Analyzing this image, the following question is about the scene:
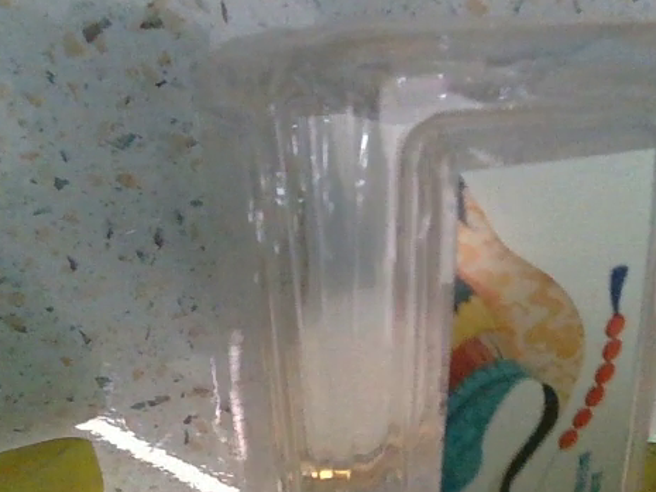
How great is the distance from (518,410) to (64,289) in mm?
77

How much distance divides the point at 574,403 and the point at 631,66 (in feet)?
0.31

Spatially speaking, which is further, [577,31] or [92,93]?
[577,31]

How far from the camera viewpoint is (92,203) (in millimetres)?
94

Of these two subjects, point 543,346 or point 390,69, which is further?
point 390,69

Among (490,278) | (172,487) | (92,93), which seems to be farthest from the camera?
(172,487)

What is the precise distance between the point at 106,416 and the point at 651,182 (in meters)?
0.10

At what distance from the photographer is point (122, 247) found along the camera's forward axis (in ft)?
0.32

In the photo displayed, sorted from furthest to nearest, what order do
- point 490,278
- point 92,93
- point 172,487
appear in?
1. point 172,487
2. point 92,93
3. point 490,278

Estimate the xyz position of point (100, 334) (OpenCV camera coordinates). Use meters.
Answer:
(-0.041, 0.016, 0.101)

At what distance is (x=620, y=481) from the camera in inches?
2.84

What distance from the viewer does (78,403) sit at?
10.3cm

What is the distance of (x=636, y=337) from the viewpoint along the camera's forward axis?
0.07m

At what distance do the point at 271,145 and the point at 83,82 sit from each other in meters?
0.03

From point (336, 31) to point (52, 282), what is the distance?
67mm

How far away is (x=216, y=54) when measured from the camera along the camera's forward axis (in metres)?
0.10

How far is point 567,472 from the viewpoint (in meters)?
0.07

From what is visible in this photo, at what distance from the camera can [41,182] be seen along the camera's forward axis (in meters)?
0.09

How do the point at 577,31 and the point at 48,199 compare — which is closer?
the point at 48,199

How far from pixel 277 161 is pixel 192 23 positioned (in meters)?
0.03

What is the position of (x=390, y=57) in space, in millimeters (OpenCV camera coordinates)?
(12, -36, 104)

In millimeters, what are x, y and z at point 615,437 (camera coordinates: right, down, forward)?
(38, 25, 69)

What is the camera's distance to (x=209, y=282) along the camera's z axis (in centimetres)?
10.5
